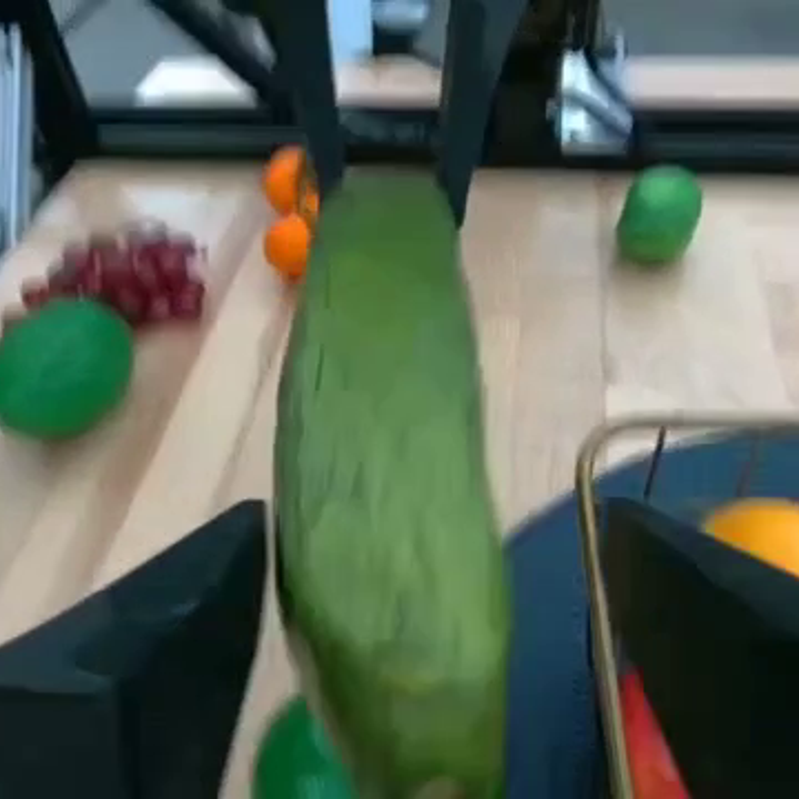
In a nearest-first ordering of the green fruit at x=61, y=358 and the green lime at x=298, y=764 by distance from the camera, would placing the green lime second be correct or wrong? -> wrong
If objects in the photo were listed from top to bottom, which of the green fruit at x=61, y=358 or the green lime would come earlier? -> the green fruit
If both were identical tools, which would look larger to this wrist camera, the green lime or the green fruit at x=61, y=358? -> the green lime
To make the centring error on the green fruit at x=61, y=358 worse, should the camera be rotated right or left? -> right
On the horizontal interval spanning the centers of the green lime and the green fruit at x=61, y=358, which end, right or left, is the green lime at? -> right
